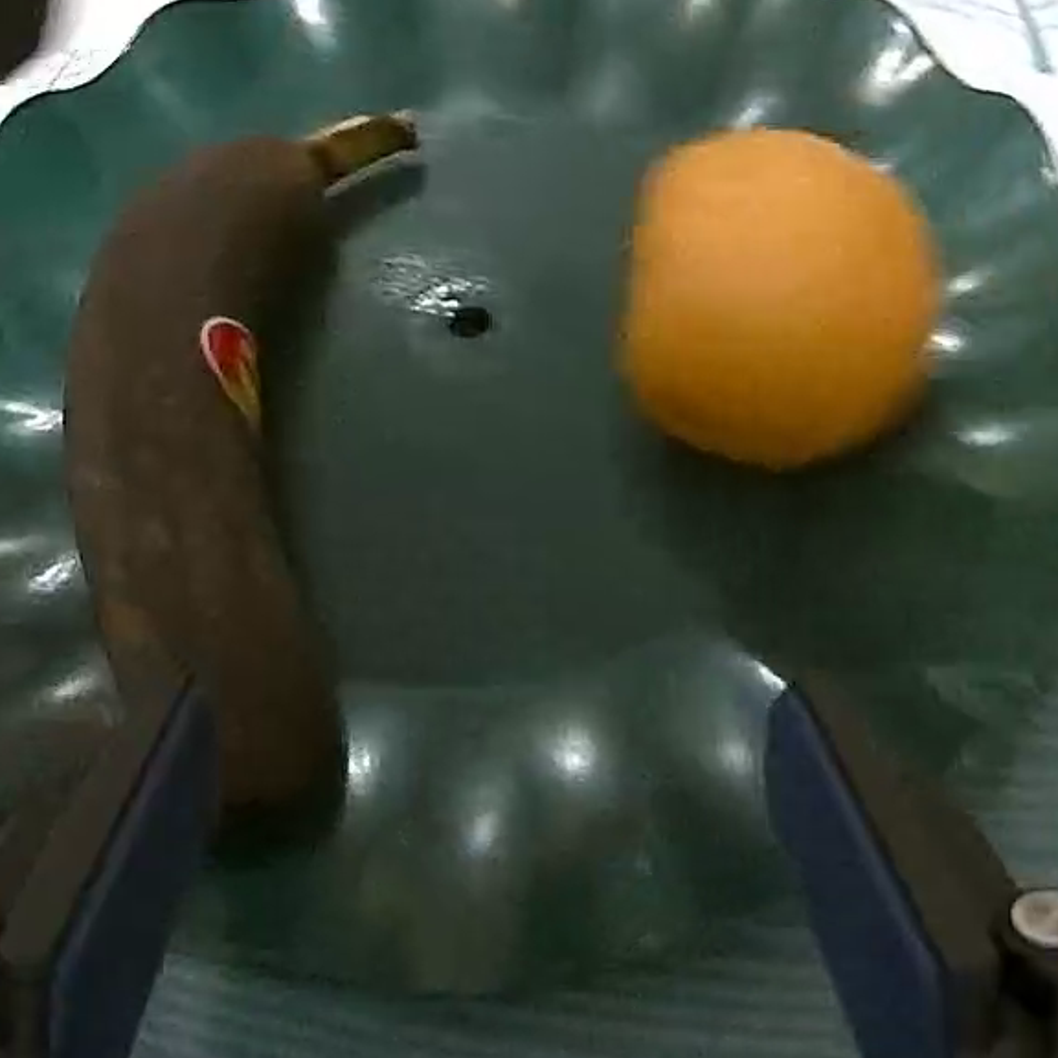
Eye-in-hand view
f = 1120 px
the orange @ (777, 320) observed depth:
6.3 in
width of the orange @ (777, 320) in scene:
1.9 in
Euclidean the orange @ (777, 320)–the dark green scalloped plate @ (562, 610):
2.2 in
